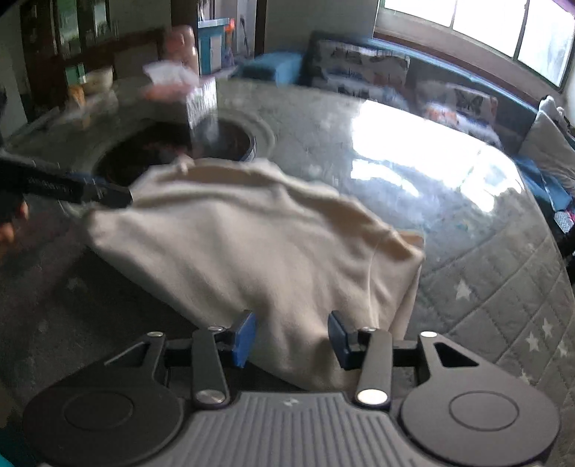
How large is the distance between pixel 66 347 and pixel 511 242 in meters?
0.481

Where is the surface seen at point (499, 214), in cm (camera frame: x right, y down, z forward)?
(29.6, -3.2, 30.1)

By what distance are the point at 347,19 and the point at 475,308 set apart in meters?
2.006

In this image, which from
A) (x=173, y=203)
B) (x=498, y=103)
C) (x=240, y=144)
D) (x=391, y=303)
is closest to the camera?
(x=391, y=303)

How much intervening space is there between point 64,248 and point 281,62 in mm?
1421

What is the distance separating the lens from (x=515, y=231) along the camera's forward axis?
27.9cm

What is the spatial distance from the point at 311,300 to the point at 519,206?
393 mm

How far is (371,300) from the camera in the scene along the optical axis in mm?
177

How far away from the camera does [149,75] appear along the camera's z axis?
1.279 feet

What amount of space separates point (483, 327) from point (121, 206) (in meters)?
0.338

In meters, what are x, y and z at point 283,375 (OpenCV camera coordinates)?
(-0.003, 0.084, 0.148)

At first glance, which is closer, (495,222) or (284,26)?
(495,222)

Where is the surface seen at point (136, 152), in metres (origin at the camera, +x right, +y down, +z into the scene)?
(-0.222, -0.122, 0.350)

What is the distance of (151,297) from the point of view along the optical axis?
0.627ft

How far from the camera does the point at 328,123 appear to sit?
42.5 centimetres

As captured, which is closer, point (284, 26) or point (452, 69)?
point (452, 69)

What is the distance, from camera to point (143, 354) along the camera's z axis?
0.244 feet

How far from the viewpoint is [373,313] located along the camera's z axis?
170 millimetres

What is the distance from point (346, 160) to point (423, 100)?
1.548 meters

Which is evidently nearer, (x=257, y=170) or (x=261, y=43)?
(x=257, y=170)

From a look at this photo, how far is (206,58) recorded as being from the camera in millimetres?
2694

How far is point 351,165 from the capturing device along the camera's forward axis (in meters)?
0.337

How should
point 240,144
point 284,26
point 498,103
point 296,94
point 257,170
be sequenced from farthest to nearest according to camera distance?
point 284,26, point 498,103, point 296,94, point 240,144, point 257,170
